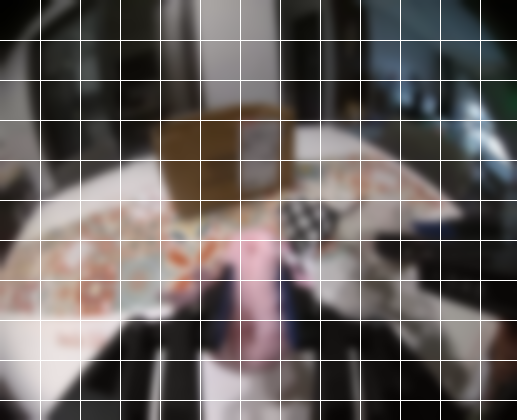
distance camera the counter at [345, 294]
about 8.3 inches
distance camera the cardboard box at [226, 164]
about 11.8 inches
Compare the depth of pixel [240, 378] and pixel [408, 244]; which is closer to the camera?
pixel [408, 244]
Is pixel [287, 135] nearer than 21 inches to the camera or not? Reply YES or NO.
YES
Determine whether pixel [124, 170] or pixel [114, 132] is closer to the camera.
pixel [124, 170]
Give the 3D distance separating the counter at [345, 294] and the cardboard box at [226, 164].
about 9.8 inches
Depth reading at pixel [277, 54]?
about 42.5 inches
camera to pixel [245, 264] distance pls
about 4.3 inches
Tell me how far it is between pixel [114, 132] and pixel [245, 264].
about 66.8 inches
